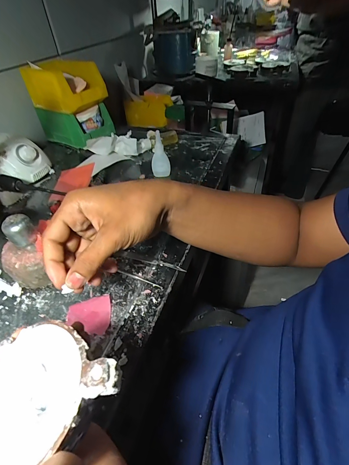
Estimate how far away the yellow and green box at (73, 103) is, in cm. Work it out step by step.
Edge pixels: (49, 60), (84, 148)
Actual span ≈ 22.8 cm
Span in the image = √((84 - 49)² + (148 - 60)²) = 95 px
Focal length ≈ 260 px
Depth = focal length × actual span / span in the image = 260 × 22.8 / 95 = 62.4 cm
